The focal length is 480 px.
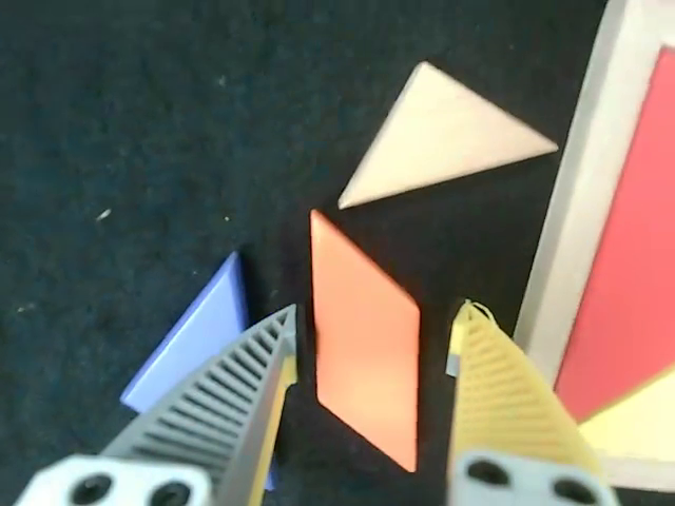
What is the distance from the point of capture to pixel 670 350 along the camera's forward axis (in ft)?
0.40

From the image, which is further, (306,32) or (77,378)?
(77,378)

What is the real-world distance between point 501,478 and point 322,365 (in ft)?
0.19

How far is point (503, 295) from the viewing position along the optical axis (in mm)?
120

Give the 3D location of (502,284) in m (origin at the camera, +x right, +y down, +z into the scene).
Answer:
(0.044, 0.009, 0.119)

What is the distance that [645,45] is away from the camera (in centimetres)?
10.0

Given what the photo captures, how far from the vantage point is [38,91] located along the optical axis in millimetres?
105

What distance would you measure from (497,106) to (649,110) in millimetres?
32

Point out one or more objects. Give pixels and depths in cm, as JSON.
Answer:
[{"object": "orange parallelogram", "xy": [364, 337], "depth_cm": 12.0}, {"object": "pale wooden triangle", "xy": [443, 137], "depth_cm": 10.7}, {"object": "purple-blue triangle", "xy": [195, 332], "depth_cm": 11.7}]

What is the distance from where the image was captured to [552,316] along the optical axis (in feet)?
0.39

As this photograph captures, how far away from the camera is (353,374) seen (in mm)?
123

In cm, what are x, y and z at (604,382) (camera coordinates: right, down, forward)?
(7.2, 3.5, 12.4)

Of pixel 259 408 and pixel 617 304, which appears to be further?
pixel 617 304

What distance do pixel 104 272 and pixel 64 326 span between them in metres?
0.02

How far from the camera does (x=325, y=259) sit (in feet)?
0.38

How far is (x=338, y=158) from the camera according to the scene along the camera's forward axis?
0.360 ft

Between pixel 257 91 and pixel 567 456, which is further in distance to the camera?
pixel 257 91

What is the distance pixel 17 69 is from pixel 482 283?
0.383ft
